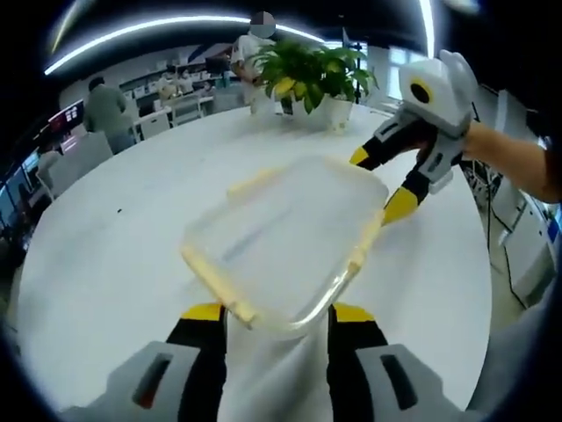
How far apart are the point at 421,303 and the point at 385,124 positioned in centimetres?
20.6

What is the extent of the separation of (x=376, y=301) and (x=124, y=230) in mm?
346

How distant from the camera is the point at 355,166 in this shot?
0.189 m

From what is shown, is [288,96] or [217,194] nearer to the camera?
[217,194]

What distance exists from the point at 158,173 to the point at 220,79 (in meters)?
3.921

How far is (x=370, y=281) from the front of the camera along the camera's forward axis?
0.529 ft

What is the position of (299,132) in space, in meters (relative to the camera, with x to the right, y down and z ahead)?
(0.062, -0.253, 0.505)

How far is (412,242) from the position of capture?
0.637ft

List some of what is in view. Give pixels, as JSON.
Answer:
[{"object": "big round white table", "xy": [105, 264]}]

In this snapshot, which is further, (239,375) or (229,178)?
(229,178)

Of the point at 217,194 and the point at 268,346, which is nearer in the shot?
the point at 268,346

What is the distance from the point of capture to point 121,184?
333 mm

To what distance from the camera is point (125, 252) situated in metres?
0.185

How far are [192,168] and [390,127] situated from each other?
14.04 inches

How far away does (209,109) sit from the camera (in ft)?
7.903

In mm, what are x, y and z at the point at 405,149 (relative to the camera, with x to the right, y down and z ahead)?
(151, -82, 171)

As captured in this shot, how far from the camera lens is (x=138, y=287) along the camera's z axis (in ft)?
0.496

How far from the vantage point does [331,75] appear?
1.215ft
